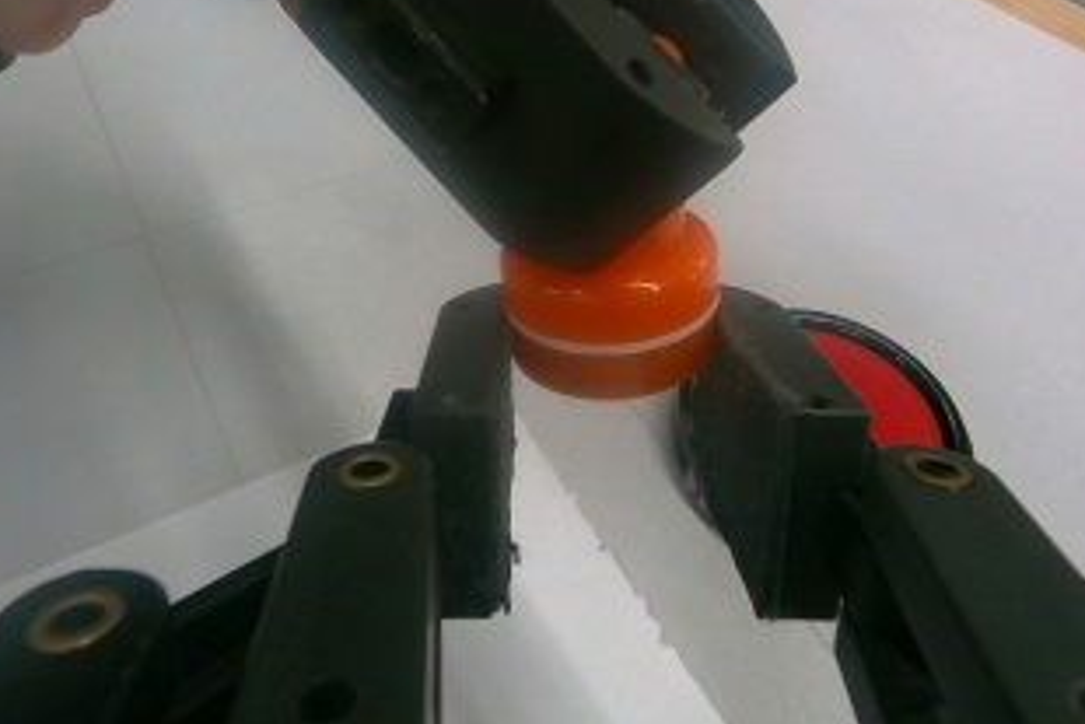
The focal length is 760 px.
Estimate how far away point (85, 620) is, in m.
0.056
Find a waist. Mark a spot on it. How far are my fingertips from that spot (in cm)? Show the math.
Where the fingertips would meet: pixel (598, 351), depth: about 11.2 cm
Waist: pixel (610, 309), depth: about 7.2 cm
Forward = object depth - fingertip depth = 7.2 - 11.2 = -4.0 cm
Right of the fingertips: about -0.2 cm
Down from the fingertips: about -0.6 cm
Total distance = sqrt(forward^2 + right^2 + down^2) = sqrt((-4.0)^2 + (-0.2)^2 + (-0.6)^2) = 4.0 cm
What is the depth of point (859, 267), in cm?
23.2
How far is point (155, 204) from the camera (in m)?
0.230
